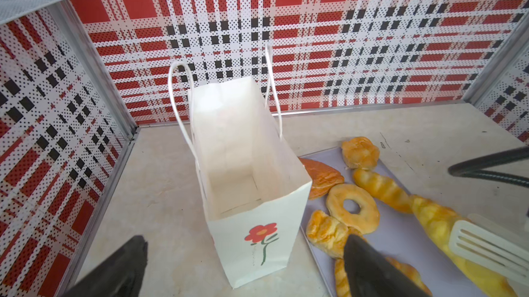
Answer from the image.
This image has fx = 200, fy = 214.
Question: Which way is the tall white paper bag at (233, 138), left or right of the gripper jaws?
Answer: left

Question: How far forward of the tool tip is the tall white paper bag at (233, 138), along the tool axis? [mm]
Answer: 312 mm

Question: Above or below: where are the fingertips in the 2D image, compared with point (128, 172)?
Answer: below

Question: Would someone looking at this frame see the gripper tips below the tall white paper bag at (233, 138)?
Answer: yes

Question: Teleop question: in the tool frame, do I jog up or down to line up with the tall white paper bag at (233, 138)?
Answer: down

